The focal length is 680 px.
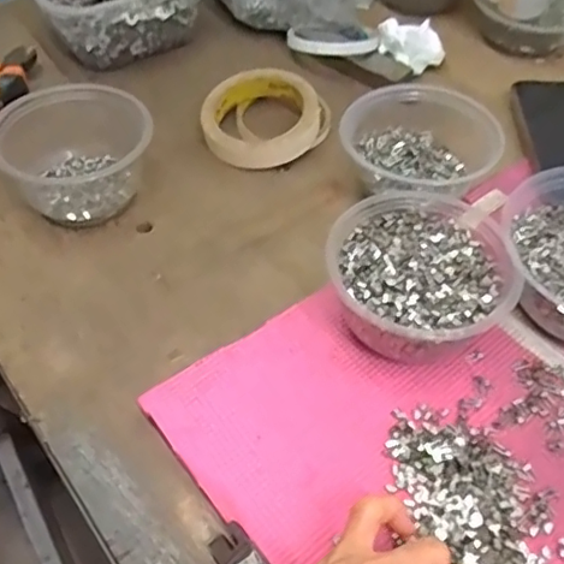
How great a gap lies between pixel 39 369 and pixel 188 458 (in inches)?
4.78

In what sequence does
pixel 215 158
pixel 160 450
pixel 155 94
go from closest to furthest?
pixel 160 450, pixel 215 158, pixel 155 94

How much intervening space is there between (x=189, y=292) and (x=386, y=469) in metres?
0.188

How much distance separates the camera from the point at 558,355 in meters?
0.441

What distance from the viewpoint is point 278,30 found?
0.674m

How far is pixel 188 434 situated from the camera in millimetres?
404

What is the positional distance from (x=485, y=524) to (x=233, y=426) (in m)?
0.151

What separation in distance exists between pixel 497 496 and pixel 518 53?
1.503 ft

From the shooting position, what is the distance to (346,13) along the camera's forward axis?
67.6cm

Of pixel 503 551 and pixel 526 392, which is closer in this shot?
pixel 503 551

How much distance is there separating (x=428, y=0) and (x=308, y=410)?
1.648 ft

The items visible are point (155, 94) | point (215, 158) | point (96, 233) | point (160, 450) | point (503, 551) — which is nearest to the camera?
point (503, 551)

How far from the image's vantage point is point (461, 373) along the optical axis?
43.4cm

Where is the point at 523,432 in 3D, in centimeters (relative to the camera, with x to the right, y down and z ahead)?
(14.4, 9.0, 40.8)

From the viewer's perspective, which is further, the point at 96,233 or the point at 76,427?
the point at 96,233

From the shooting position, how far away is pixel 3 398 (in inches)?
46.38

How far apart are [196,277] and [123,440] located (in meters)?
0.135

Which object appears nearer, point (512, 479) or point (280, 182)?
point (512, 479)

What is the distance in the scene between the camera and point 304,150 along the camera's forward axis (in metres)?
0.564

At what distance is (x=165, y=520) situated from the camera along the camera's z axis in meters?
0.384

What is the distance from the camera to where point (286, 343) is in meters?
0.448

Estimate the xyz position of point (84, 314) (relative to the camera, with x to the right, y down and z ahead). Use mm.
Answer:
(-136, 22, 467)

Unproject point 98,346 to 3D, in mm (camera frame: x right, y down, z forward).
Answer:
(-122, 43, 451)
